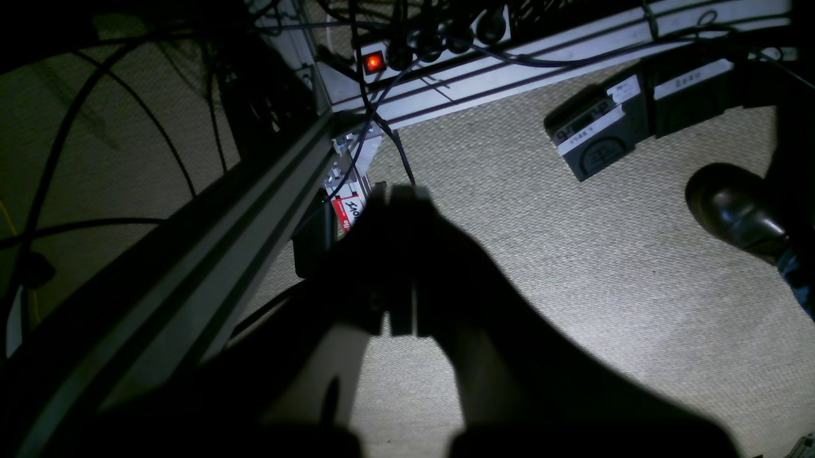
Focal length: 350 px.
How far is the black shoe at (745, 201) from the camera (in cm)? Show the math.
Real span: about 11.3 cm
Edge pixels: (725, 241), (758, 176)
Apparent span = sqrt((758 - 725)^2 + (241 - 176)^2) = 73 px
Distance from the camera = focal length * real span / apparent span = 350 * 11.3 / 73 = 54.2 cm
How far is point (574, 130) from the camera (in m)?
0.521
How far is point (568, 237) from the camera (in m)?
0.662
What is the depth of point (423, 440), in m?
1.040
